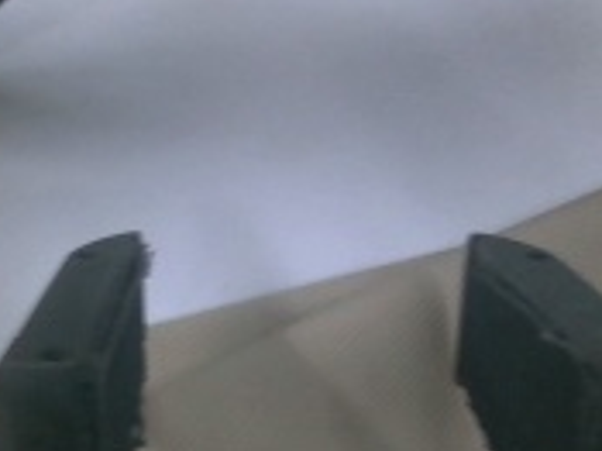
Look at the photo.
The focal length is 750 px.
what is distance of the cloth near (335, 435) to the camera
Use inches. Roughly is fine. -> I'd say 5 inches.
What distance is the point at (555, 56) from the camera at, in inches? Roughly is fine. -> About 7 inches.
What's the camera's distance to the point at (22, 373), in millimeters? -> Estimated at 70 millimeters.
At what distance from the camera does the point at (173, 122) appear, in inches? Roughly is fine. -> The point at (173, 122) sits about 6 inches away.
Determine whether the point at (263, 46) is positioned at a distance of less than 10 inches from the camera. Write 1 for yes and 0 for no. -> 1
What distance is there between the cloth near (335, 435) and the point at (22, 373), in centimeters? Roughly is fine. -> About 7 centimeters apart.
